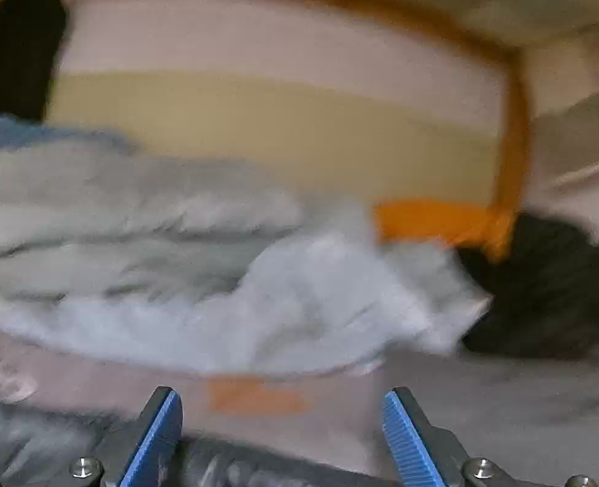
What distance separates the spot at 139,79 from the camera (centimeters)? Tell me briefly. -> From the viewpoint of this photo, the spot at 139,79 is 92.7 cm away.
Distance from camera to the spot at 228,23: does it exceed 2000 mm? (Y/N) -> N.
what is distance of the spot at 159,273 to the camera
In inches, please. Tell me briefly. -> Along the camera's viewing axis, the spot at 159,273 is 23.3 in out.
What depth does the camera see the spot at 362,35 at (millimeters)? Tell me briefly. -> From the lens, the spot at 362,35 is about 1010 mm away.
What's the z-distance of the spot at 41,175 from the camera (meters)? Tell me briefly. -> The spot at 41,175 is at a depth of 0.606 m.
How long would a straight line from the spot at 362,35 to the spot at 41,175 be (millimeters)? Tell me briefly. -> The real-world distance between the spot at 362,35 and the spot at 41,175 is approximately 930 mm.
